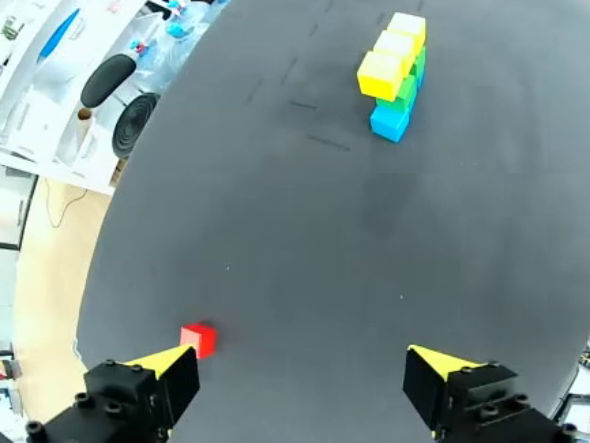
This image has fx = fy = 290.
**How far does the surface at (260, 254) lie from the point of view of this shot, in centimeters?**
Approximately 30.4 centimeters

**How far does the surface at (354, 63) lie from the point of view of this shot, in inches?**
Approximately 12.3 inches

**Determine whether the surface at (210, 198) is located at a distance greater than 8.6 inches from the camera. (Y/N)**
Y

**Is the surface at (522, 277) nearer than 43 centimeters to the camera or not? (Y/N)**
Y

